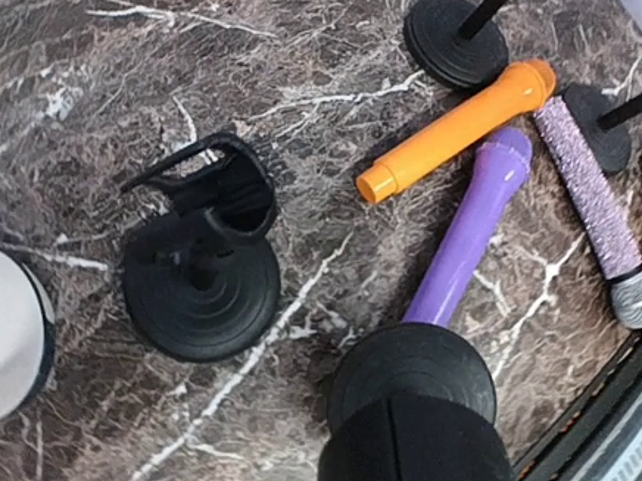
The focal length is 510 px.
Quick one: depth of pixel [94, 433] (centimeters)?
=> 31 centimeters
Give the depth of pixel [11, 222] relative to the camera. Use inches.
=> 13 inches
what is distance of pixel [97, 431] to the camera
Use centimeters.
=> 31 centimeters
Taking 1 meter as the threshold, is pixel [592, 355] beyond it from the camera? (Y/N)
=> N
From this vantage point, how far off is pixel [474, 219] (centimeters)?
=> 39 centimeters
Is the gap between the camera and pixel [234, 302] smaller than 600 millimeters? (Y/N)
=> Y
